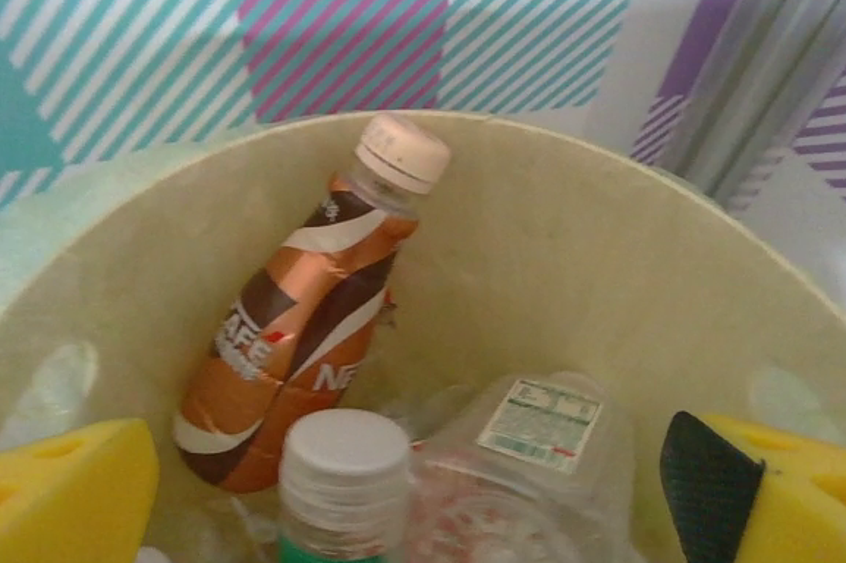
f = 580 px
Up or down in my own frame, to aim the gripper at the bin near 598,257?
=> To aim directly at the bin near 598,257, the end effector must shift, in its own frame, down.
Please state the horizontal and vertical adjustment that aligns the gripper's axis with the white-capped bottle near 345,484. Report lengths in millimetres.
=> It's 18mm to the left and 69mm down.
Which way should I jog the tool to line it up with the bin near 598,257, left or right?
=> Right, no doubt.
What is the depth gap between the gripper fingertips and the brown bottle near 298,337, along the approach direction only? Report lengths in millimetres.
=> Roughly 104mm ahead of the tips.
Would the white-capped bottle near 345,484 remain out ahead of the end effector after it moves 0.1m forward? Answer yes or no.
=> no
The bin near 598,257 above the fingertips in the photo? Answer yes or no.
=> Yes.
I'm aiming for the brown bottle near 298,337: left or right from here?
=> Left, I think.
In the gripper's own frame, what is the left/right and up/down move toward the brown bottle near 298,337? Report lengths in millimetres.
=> Move the gripper 40mm to the left and 57mm down.
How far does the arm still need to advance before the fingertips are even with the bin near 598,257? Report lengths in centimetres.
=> The bin near 598,257 is 14.6cm ahead.
